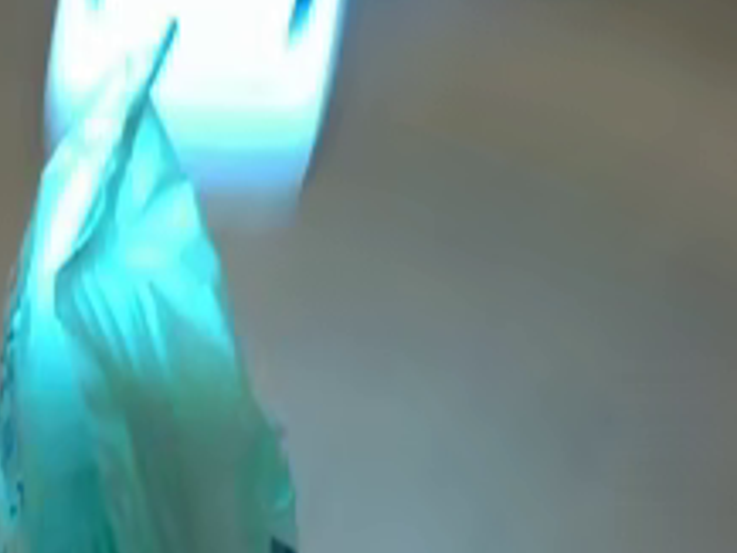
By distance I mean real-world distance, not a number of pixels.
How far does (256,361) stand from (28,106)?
0.413 ft

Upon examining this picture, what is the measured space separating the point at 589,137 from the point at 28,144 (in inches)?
7.96

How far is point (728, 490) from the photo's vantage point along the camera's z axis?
1.257 feet

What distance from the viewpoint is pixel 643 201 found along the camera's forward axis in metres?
0.41

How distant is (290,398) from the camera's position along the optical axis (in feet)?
1.21

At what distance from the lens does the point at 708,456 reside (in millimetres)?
385

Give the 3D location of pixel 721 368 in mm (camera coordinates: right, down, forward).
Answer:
(116, 31, 396)

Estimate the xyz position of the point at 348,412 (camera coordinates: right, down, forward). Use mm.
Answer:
(-8, 45, 372)

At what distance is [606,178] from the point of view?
1.354 ft

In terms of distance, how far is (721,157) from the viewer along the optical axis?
1.385ft

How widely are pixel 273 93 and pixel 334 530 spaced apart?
0.473ft

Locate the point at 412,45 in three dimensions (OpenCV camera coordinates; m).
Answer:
(0.015, -0.086, 0.419)

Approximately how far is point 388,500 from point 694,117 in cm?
18.1

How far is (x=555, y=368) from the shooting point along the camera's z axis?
38.7cm

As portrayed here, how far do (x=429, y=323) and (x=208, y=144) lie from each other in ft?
0.32

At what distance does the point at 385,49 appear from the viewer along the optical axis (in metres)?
0.42

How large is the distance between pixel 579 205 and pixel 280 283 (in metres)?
0.11

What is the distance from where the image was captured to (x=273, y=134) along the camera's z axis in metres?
0.39
